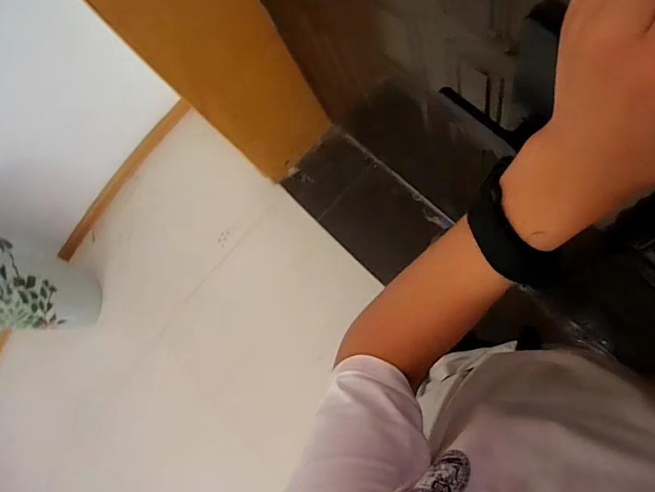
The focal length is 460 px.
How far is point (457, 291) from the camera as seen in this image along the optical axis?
0.900 feet

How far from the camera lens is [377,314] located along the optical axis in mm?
333

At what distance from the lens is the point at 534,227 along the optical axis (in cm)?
21.9

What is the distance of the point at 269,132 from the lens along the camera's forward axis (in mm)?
1563

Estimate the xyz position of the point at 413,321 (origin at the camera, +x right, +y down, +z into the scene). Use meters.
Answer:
(0.056, 0.050, 0.299)

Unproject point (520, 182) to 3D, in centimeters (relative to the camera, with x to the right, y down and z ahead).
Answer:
(10.0, -3.3, 22.4)

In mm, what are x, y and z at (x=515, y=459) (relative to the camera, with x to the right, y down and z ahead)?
(107, 134, 243)

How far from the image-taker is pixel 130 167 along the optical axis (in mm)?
2235

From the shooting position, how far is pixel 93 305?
2.010 m

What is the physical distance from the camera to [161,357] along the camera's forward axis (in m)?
2.034

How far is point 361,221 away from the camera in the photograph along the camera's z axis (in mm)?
1728

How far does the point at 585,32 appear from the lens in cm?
15.2
